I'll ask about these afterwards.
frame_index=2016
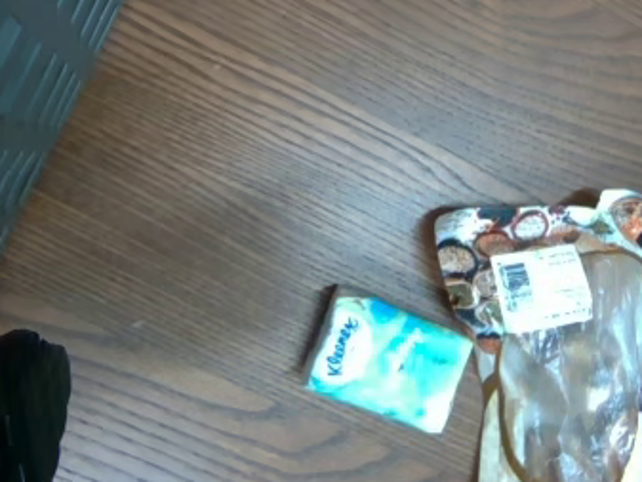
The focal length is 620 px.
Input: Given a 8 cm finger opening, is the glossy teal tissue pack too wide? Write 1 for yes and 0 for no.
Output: 0
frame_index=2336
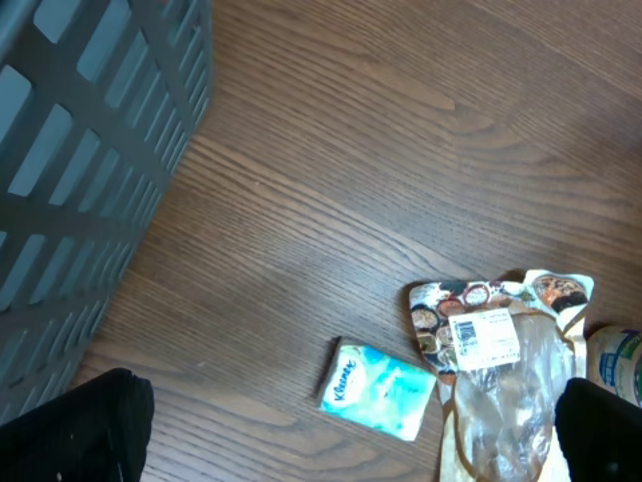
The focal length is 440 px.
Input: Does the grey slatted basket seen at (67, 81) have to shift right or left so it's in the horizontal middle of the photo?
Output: right
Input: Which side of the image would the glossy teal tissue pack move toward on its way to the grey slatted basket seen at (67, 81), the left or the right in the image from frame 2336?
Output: left
